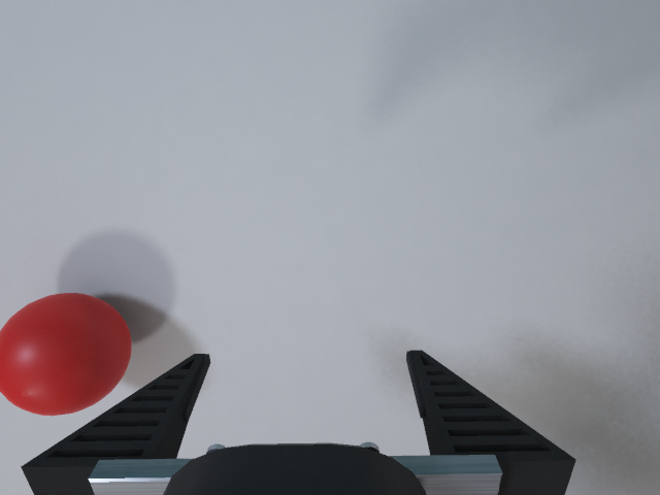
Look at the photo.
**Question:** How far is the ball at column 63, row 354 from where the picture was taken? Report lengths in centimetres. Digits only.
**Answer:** 21.0

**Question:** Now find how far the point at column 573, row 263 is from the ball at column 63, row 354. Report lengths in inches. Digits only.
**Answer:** 11.0

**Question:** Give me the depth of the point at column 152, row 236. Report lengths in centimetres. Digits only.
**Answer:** 24.5

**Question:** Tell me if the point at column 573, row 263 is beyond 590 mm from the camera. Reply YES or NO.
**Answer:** NO

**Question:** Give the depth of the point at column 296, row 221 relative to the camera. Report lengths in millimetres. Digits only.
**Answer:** 238

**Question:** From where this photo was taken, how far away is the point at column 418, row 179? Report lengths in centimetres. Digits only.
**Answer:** 22.7

